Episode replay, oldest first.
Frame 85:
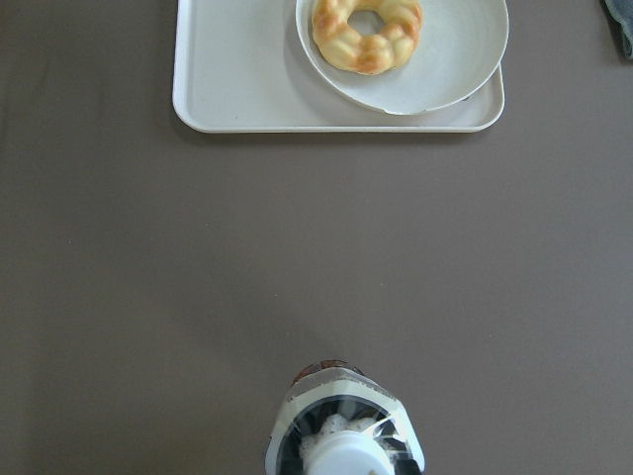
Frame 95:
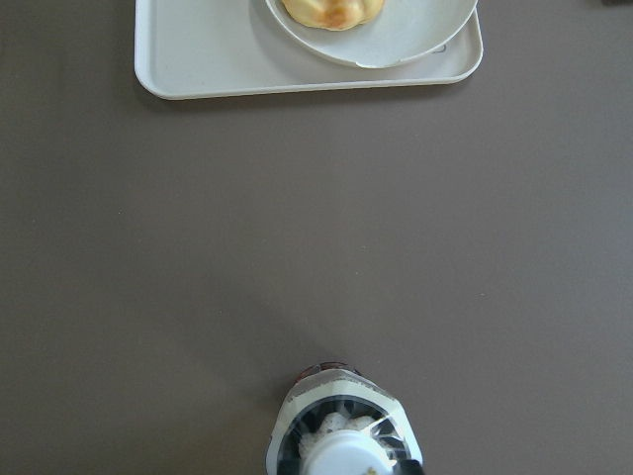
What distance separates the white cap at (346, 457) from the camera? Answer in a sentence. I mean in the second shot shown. From the lens, the white cap at (346, 457) is about 17.1 centimeters away.
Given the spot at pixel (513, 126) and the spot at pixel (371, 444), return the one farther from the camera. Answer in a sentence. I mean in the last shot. Seen from the camera, of the spot at pixel (513, 126) and the spot at pixel (371, 444) the further one is the spot at pixel (513, 126).
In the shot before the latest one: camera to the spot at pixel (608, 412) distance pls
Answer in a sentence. The depth of the spot at pixel (608, 412) is 37.6 centimeters.
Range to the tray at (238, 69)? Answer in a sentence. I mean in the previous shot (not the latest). The estimated depth of the tray at (238, 69) from the camera is 43.8 centimeters.
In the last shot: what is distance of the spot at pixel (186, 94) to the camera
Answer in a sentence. Relative to the camera, the spot at pixel (186, 94) sits at a depth of 39.2 centimeters.
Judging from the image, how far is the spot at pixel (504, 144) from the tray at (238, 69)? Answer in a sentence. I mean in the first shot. The direct distance between the spot at pixel (504, 144) and the tray at (238, 69) works out to 26.1 centimeters.
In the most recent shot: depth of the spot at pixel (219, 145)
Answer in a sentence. The spot at pixel (219, 145) has a depth from the camera of 39.2 centimeters.
